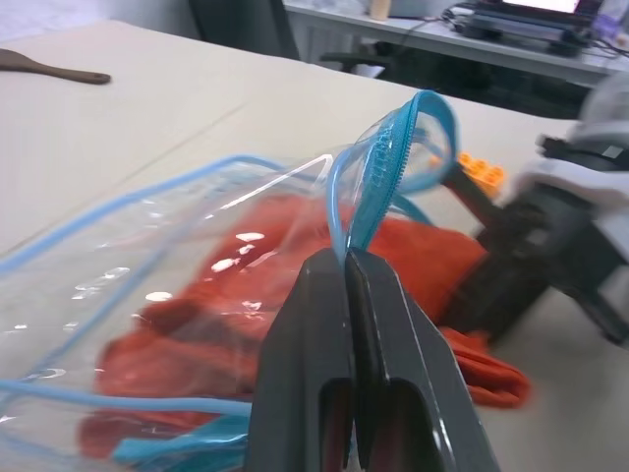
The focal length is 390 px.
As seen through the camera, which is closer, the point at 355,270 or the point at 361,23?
the point at 355,270

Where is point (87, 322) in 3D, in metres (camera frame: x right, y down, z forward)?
(-0.118, 0.044, 0.200)

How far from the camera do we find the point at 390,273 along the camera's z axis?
3.05 inches

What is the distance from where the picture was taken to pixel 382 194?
0.100m

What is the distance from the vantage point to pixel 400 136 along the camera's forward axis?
104 millimetres

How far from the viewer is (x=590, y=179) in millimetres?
166

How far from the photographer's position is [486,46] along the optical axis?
0.937 meters

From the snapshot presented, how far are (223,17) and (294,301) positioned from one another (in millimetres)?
992

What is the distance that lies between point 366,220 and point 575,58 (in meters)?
1.099

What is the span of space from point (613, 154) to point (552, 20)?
1.020m

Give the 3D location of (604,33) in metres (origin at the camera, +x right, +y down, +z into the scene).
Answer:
(0.766, -0.537, 1.009)

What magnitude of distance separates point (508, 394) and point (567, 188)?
4.02 inches

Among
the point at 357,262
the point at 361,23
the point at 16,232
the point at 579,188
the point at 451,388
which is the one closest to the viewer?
the point at 451,388

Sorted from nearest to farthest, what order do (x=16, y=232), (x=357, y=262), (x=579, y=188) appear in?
(x=357, y=262), (x=579, y=188), (x=16, y=232)

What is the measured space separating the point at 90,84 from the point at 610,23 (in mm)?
1237

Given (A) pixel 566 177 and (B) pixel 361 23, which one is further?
(B) pixel 361 23

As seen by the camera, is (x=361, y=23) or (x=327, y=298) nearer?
(x=327, y=298)

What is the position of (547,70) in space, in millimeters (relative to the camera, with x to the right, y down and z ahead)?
(560, -401, 917)

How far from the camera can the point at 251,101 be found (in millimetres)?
485

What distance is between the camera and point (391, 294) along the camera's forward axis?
7.1cm

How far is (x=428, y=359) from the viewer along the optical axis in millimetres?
61

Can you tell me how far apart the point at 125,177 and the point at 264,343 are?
1.014ft

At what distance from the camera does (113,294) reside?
215 mm
